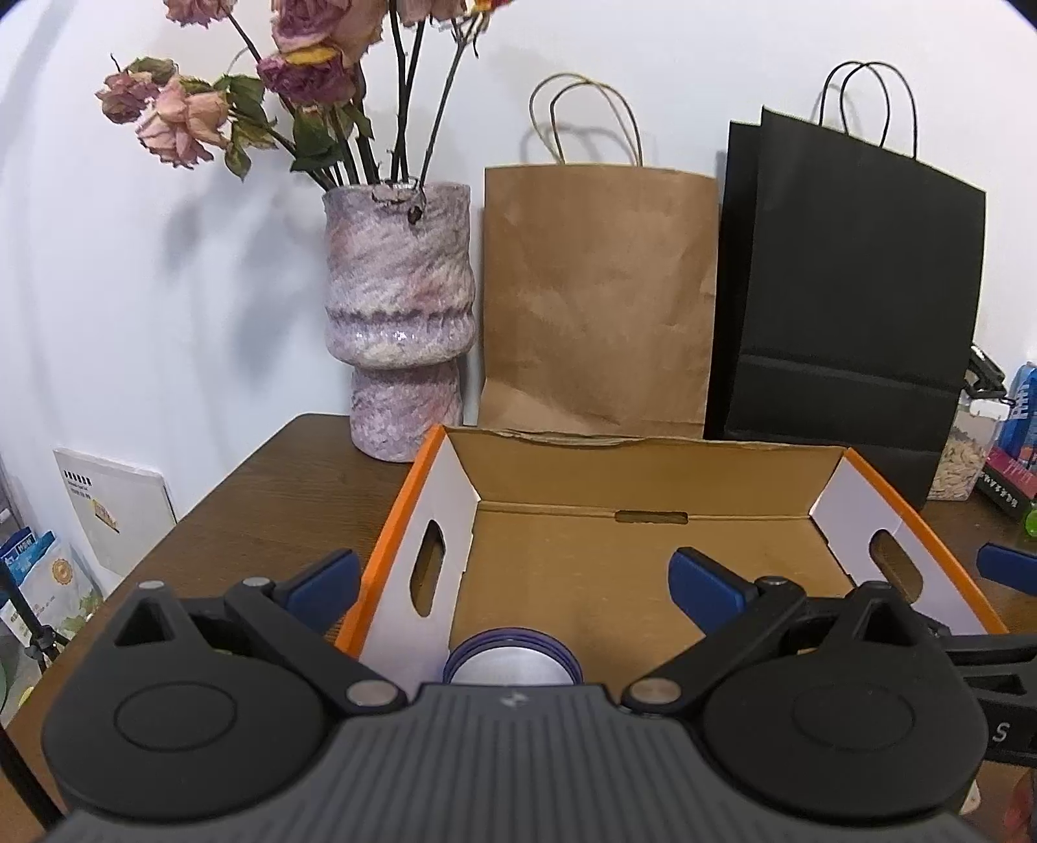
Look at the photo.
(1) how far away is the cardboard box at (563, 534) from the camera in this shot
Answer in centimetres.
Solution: About 34.6 centimetres from the camera.
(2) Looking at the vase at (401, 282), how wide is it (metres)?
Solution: Just about 0.128 metres.
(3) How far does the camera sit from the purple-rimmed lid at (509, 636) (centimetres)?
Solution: Its depth is about 24.0 centimetres.
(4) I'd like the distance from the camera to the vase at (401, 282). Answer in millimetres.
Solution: Close to 348 millimetres.
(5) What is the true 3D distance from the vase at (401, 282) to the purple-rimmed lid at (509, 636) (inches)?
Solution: 10.2 inches
